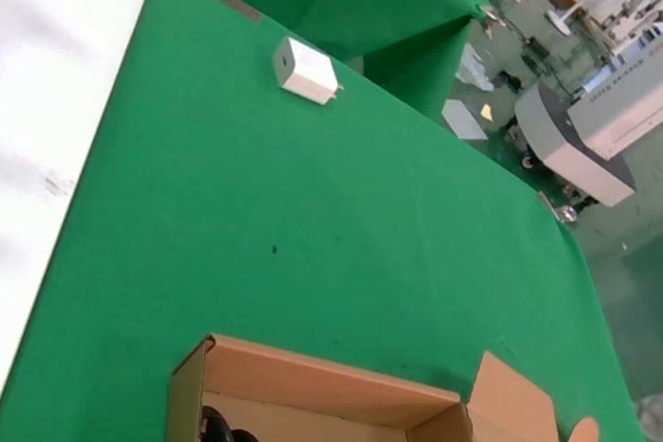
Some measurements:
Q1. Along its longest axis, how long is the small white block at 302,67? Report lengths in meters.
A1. around 0.068 m

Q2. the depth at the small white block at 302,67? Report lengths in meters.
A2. around 0.508 m

